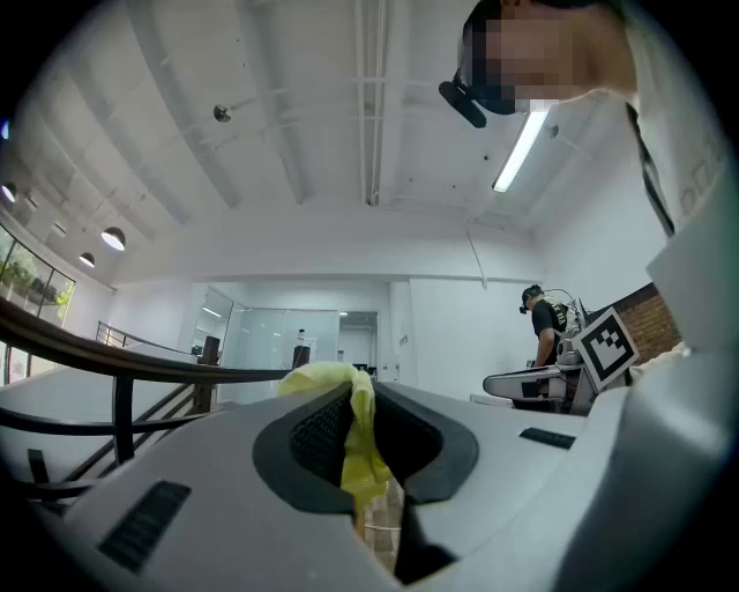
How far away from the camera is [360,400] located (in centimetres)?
9.2

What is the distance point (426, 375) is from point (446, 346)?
41.1 centimetres

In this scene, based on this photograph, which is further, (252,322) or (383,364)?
(252,322)

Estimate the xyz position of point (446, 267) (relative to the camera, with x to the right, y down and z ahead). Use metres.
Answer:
(1.080, -0.396, 2.258)

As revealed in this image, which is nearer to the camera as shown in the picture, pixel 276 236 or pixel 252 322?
pixel 276 236

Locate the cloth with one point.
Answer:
[352, 433]

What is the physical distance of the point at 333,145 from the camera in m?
1.980

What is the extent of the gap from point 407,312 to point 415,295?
32.5cm

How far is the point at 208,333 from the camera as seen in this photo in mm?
3183

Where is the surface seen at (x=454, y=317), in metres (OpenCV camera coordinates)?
(1.079, 0.261, 2.029)

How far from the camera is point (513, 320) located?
2.017 m

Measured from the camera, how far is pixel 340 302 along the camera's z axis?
4.251 metres

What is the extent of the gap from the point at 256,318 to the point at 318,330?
172.7 cm

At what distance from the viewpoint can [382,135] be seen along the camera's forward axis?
1663mm

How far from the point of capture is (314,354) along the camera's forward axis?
12.669ft

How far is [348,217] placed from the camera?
2590mm

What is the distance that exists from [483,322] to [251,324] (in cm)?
500.9

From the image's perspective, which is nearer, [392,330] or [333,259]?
[333,259]
